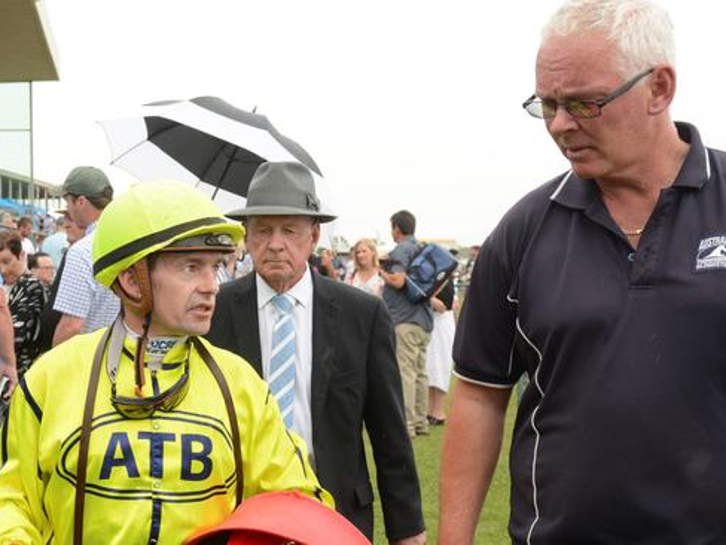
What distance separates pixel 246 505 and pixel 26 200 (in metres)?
28.3

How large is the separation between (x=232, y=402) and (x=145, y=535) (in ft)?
1.30

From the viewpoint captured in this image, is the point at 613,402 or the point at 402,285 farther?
the point at 402,285

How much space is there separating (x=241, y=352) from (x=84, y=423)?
119 centimetres

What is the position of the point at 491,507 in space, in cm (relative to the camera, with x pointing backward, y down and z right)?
(-844, 183, 101)

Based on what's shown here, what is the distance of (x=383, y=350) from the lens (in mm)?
3933

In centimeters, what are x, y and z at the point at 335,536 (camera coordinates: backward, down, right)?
(-247, 60, -6)

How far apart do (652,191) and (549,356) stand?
0.47m

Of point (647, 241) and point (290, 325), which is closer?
point (647, 241)

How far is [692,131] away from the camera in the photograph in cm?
271

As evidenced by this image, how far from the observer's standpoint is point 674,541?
2415 millimetres

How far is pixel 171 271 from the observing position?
2860mm

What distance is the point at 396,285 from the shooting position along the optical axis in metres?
11.4

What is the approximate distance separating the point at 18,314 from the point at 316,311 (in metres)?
3.69

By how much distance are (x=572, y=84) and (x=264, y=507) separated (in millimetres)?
1226

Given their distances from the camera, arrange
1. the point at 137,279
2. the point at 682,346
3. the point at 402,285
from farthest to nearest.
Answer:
the point at 402,285 → the point at 137,279 → the point at 682,346

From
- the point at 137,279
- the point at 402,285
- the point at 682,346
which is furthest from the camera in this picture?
the point at 402,285

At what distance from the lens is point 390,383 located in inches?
155

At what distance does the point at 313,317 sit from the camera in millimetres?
3896

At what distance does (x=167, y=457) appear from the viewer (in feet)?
8.87

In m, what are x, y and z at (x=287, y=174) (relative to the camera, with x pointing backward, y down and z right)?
(-3.95, -0.36, -0.27)

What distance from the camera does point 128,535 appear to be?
2664mm
